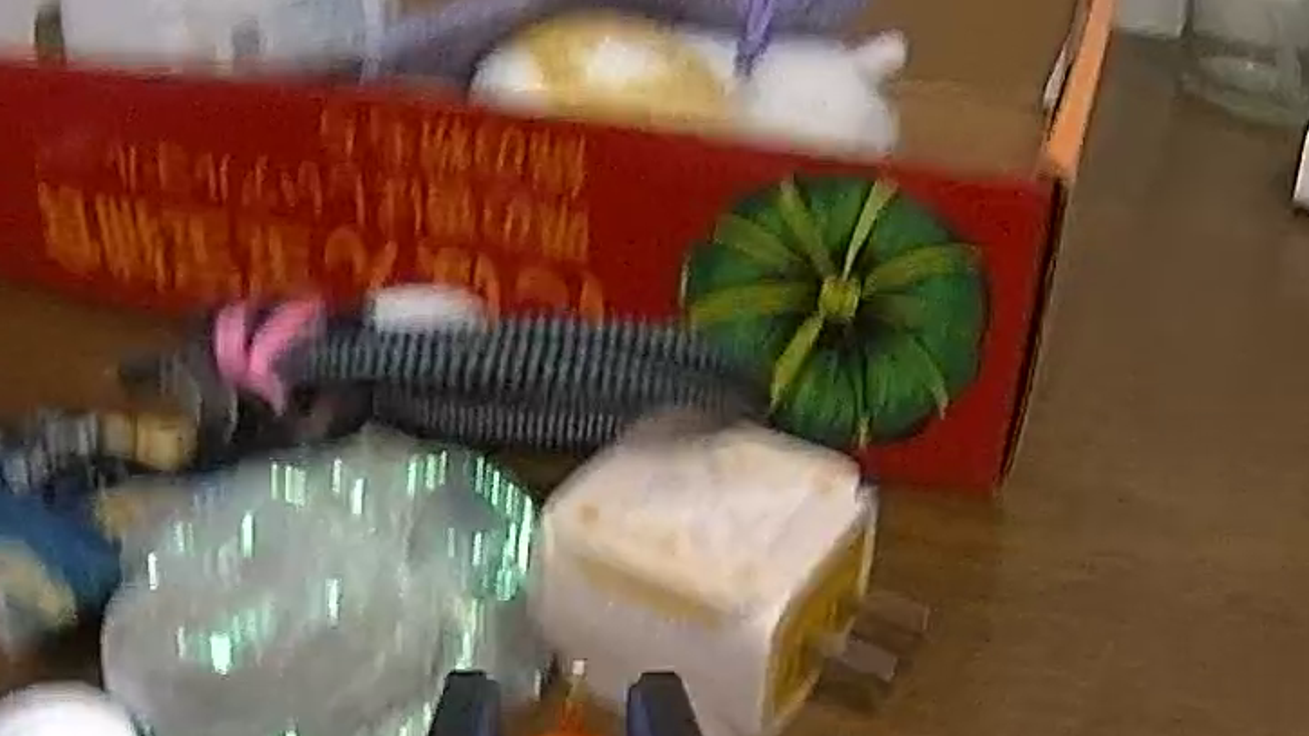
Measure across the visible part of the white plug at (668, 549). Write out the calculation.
Actual size ≈ 5.2 cm
Edge pixels: (556, 493), (843, 638)
Size in the image = √((843 - 556)² + (638 - 493)²) = 322 px
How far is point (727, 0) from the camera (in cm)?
32.7
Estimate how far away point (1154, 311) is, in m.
0.323
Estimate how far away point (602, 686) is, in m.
0.211
